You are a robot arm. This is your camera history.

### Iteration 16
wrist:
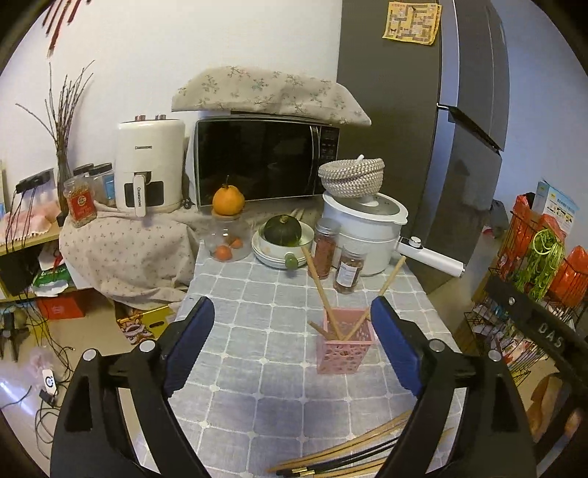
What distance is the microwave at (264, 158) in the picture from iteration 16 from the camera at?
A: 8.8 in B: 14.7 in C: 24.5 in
C

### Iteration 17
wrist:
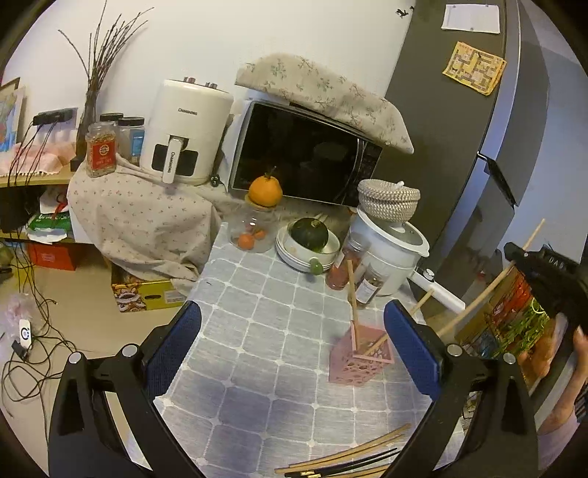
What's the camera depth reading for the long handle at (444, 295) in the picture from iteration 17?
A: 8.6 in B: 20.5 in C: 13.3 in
B

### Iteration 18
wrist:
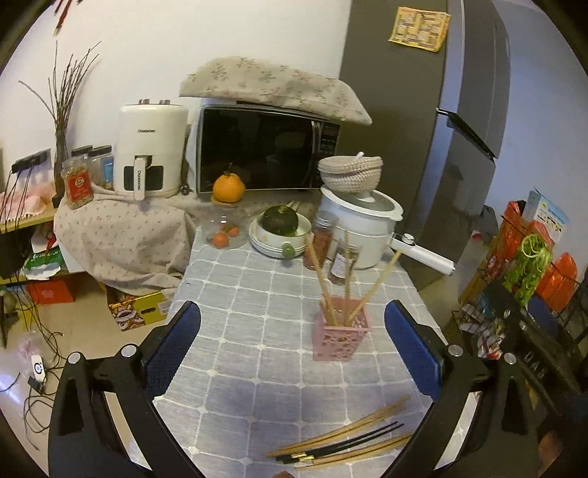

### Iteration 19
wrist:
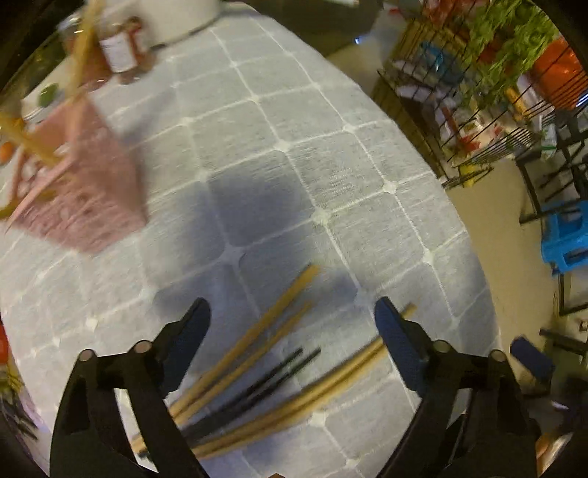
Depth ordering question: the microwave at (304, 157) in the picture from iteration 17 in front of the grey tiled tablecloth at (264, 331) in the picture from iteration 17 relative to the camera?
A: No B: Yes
A
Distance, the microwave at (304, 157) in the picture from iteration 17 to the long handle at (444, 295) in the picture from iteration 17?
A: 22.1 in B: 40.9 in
A
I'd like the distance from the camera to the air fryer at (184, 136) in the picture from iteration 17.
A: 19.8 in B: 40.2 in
A
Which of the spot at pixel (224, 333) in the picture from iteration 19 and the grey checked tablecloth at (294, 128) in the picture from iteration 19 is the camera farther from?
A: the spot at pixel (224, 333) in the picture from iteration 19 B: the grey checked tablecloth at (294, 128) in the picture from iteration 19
B
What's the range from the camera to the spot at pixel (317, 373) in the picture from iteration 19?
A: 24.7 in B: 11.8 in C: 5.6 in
C
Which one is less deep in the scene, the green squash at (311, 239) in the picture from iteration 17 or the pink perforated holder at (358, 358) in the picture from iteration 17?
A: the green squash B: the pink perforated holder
B
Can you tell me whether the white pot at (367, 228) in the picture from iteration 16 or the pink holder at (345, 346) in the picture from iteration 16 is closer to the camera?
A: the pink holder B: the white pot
A
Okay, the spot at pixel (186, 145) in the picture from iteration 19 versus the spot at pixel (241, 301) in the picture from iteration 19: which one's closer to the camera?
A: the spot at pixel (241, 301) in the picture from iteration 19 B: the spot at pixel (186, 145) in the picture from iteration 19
A
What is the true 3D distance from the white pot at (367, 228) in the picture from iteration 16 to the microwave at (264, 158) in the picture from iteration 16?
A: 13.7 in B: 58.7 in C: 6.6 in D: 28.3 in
A
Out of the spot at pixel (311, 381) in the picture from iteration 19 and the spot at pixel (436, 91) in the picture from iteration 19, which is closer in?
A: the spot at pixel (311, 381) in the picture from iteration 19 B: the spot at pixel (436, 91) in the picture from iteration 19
A
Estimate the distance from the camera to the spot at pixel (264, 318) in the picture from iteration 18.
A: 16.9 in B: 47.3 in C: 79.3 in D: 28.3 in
A
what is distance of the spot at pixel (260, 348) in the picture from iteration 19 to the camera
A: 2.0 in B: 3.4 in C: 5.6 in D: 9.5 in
C
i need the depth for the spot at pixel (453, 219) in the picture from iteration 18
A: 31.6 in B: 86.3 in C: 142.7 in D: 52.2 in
A
